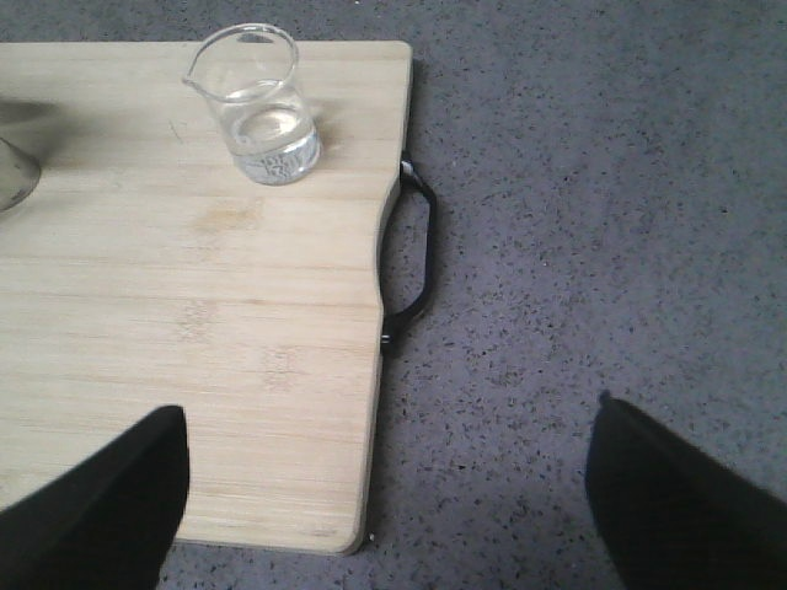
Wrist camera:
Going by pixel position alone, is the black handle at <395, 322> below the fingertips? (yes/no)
No.
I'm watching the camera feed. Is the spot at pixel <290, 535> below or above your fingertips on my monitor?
Below.
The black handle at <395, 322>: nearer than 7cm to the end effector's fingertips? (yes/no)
No.
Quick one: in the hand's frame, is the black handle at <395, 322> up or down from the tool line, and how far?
4cm down.
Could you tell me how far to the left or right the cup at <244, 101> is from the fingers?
6cm to the left.
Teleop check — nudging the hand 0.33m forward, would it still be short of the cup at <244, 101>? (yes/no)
No.
